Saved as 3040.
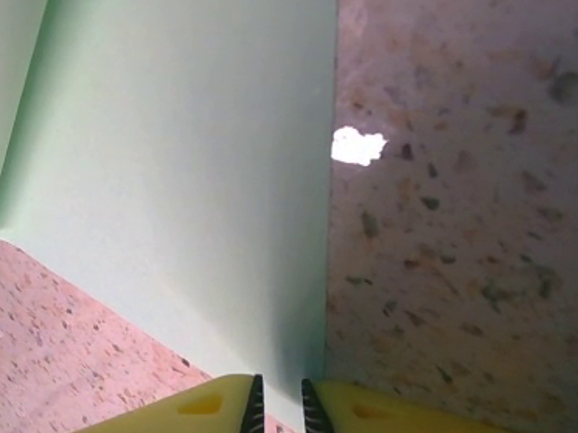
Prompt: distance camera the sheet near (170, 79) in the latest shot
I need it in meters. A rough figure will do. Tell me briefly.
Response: About 0.08 metres.

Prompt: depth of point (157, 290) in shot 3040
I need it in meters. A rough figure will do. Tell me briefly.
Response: Looks like 0.11 metres.

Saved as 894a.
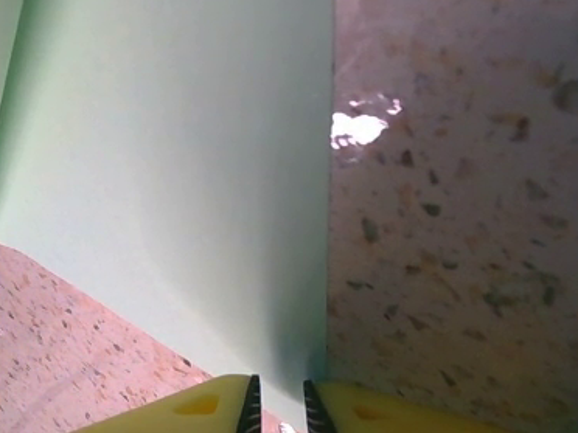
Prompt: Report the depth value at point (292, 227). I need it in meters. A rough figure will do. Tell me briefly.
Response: Somewhere near 0.08 metres.

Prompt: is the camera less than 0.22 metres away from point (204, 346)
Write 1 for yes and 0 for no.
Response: 1

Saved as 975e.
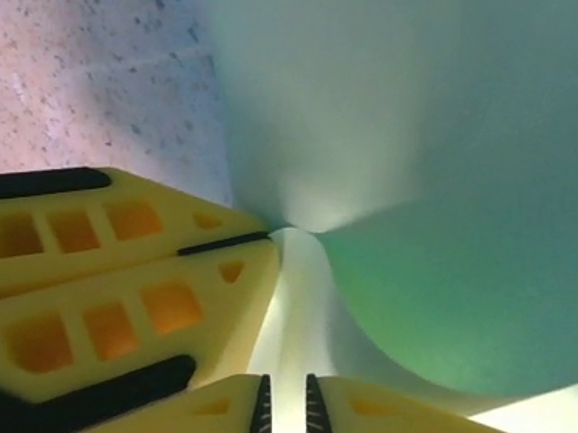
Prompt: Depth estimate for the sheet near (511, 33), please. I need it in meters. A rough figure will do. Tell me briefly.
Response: Roughly 0.08 metres.

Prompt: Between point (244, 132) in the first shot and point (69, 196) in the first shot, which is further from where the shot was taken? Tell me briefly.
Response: It would be point (69, 196) in the first shot.

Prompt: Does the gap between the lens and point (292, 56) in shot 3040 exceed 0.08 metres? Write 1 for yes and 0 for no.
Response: 0

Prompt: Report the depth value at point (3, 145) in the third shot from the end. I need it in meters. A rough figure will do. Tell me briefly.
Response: Roughly 0.11 metres from the viewpoint.

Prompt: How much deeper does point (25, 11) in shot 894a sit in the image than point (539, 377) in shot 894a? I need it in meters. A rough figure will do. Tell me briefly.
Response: Just about 0.02 metres.

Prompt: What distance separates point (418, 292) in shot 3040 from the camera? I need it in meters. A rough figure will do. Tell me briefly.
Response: That's 0.07 metres.

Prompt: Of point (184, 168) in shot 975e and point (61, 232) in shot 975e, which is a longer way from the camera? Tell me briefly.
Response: Point (184, 168) in shot 975e is further.

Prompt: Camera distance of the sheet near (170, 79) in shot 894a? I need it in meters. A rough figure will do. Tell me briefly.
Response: I'd estimate 0.08 metres.

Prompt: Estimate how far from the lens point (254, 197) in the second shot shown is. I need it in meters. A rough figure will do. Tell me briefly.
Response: The depth is 0.08 metres.

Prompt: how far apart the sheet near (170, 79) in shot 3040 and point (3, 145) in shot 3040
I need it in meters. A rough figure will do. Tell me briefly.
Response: Somewhere around 0.05 metres.

